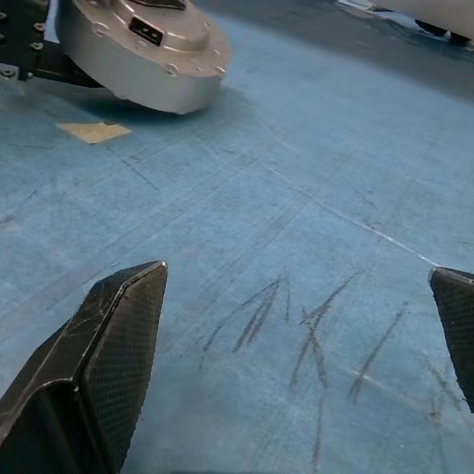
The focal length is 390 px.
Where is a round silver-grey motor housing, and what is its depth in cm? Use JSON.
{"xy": [154, 51], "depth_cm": 19.5}
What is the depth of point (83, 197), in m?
0.164
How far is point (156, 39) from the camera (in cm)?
19.7
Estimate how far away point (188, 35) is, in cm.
20.6
